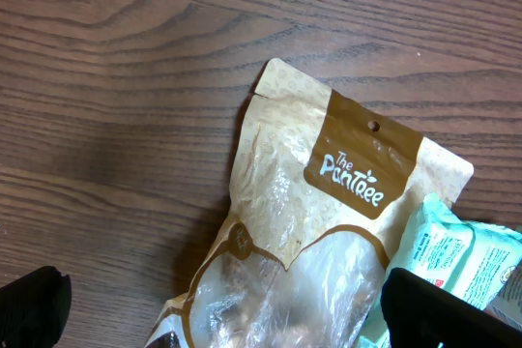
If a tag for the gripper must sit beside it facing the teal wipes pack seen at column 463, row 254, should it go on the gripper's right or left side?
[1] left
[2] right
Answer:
[2] right
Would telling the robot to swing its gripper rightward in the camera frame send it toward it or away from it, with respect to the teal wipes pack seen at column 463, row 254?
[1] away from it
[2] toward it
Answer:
[2] toward it
